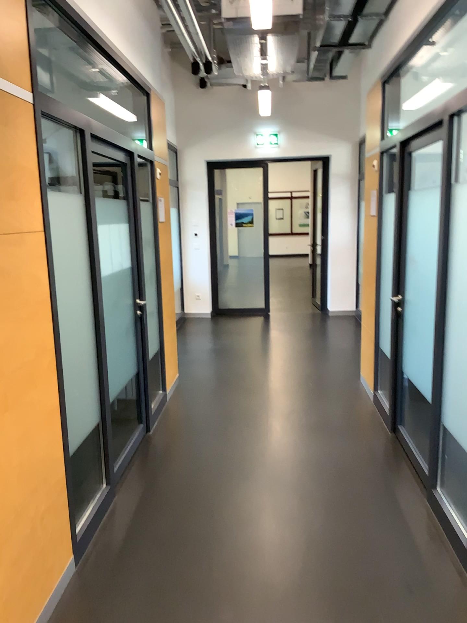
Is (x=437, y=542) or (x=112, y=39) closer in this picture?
(x=437, y=542)

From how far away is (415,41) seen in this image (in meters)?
2.93

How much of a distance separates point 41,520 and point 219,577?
837 millimetres

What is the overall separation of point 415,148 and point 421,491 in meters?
1.98

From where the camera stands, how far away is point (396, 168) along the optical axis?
349 centimetres

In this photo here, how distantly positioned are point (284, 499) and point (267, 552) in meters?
0.49

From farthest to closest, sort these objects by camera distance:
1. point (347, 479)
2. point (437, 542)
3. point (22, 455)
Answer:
point (347, 479)
point (437, 542)
point (22, 455)

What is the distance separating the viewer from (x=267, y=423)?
159 inches

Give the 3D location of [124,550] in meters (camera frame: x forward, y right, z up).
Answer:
(2.56, -0.53, -1.21)

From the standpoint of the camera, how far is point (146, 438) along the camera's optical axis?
386 cm

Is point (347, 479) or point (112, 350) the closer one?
point (347, 479)

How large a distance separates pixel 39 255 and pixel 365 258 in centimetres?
325

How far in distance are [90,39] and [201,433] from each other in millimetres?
2717

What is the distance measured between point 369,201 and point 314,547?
2852 millimetres

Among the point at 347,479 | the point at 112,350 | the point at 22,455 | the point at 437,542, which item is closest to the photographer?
the point at 22,455

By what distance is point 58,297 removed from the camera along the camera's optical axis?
235 cm

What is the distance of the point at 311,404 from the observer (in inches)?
174

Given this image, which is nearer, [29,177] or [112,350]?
[29,177]

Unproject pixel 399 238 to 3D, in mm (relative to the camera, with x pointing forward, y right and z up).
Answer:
(3502, 1124, 447)

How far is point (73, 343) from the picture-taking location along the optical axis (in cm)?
251

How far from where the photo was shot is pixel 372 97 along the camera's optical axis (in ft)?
13.7

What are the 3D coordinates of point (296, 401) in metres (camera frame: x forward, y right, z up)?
(4.49, 0.56, -0.84)

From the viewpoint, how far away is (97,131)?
2.92m
